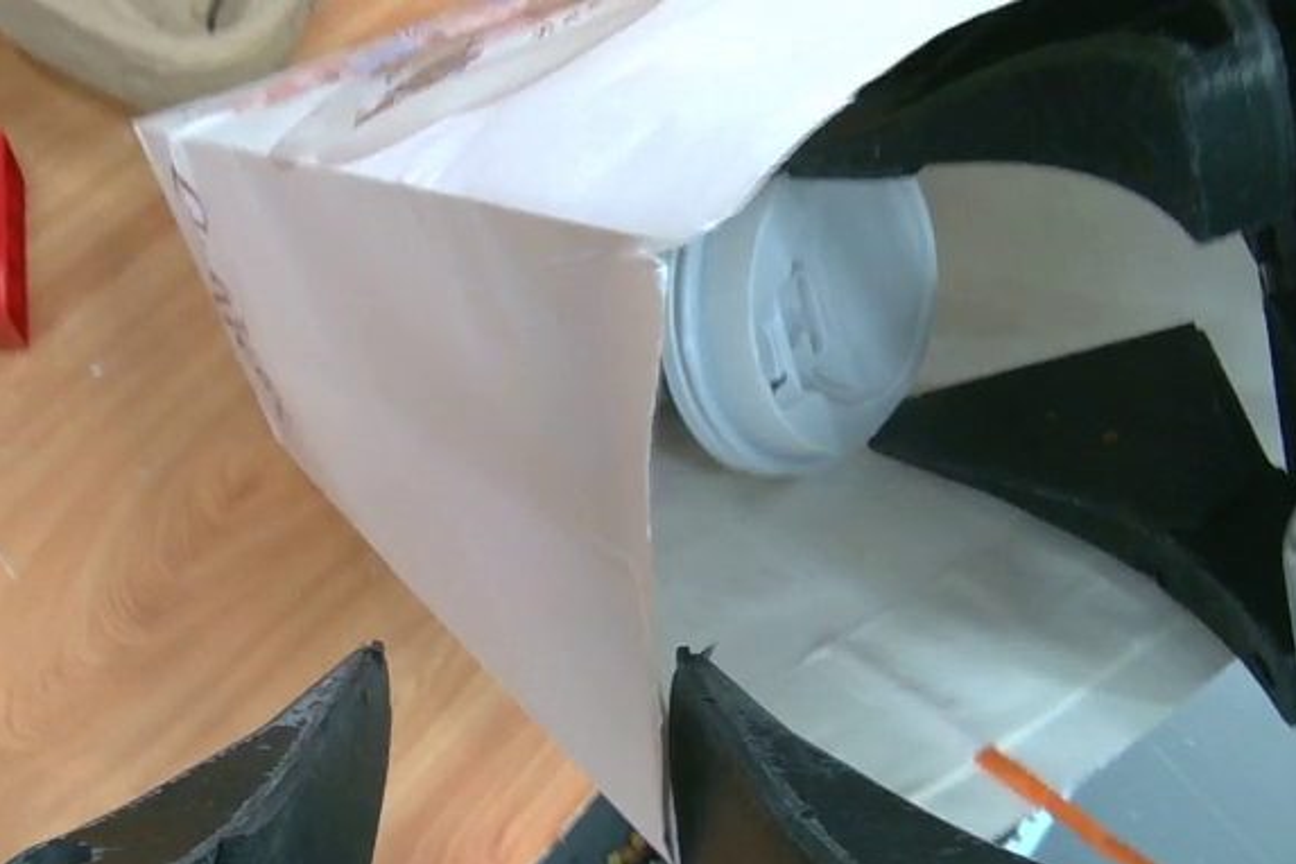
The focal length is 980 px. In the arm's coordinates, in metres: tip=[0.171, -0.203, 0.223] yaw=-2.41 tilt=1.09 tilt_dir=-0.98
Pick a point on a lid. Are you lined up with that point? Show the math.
Lid: pixel (801, 317)
Spot straight below the gripper: (381, 702)
Offset right in the image ≈ 0.079 m
Offset up in the image ≈ 0.088 m
Image right, in the arm's axes = (cos(yaw), sin(yaw)) = (cos(-2.41), sin(-2.41)) = (-0.744, -0.668)
Image up, in the arm's axes = (-sin(yaw), cos(yaw)) = (0.668, -0.744)
Move = offset right × image right + offset up × image up = 0.079 × (-0.744, -0.668) + 0.088 × (0.668, -0.744) = (0.000, -0.118) m
Goal = tip + move = (0.171, -0.203) + (0.000, -0.118) = (0.171, -0.321) m
Distance to move = √(0.000² + (-0.118)²) = 0.118 m
Lined up (within 0.02 m)? 0.118 ≥ 0.02, so no
